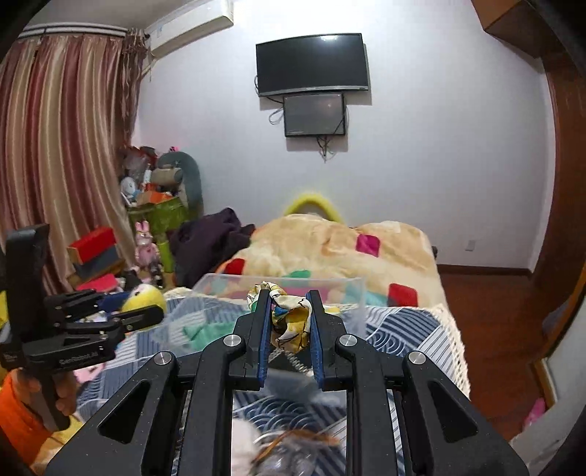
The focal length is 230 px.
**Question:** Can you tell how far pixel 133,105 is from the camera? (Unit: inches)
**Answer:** Depth: 59.5 in.

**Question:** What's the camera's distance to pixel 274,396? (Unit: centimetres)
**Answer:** Estimated at 22.2 cm.

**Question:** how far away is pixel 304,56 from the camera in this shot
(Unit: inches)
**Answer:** It's about 43.3 in away.

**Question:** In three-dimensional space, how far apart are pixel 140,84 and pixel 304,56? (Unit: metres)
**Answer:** Around 1.674 m, point to point.

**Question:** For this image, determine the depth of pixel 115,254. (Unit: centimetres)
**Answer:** Estimated at 98.5 cm.

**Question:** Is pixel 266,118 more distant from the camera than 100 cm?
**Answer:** Yes.

